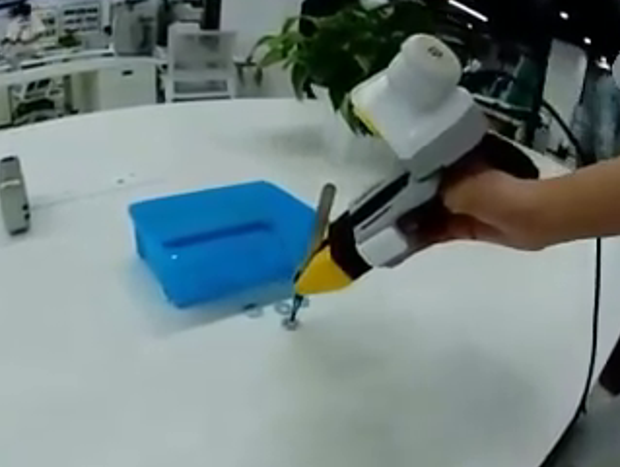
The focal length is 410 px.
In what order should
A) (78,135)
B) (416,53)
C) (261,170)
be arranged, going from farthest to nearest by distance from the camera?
(78,135) > (261,170) > (416,53)

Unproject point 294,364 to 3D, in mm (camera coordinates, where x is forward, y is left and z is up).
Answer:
(292, 10, -96)

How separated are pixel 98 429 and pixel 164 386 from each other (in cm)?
5.6

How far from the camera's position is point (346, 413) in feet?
0.851

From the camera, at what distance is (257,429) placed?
236 mm

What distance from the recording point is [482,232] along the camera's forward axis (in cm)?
27.3

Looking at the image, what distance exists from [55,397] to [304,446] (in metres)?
0.171

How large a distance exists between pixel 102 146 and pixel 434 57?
66.0cm

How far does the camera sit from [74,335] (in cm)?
27.4

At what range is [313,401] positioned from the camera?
26.4 centimetres

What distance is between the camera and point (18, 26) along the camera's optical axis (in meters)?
3.749

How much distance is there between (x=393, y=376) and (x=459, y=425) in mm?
65

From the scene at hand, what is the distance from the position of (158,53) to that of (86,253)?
3.074 meters

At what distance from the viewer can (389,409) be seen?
0.882ft

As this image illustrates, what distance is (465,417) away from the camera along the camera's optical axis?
0.273 meters

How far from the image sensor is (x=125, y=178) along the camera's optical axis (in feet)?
1.841

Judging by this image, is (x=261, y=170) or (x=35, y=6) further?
(x=35, y=6)

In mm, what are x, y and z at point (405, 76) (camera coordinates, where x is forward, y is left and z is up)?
(221, -57, 90)

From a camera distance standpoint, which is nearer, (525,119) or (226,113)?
(226,113)

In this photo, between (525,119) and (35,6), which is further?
(35,6)

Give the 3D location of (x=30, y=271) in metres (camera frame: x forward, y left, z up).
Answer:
(0.334, 0.272, -0.028)

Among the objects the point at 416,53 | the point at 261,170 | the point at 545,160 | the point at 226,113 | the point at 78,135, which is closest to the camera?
the point at 416,53
